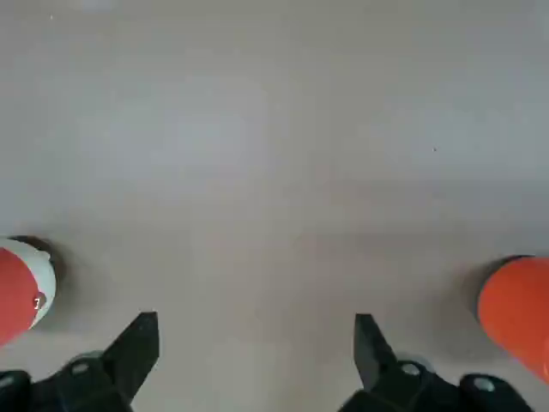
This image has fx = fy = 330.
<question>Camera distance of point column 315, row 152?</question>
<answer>58.5 centimeters.</answer>
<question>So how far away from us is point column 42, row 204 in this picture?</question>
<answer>61.7 centimeters.</answer>
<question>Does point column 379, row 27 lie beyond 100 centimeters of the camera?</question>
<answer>No.</answer>
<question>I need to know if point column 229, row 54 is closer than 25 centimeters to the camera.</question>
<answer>No.</answer>
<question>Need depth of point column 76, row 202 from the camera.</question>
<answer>61.4 centimeters.</answer>
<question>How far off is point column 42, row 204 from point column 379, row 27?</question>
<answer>68.0 centimeters.</answer>
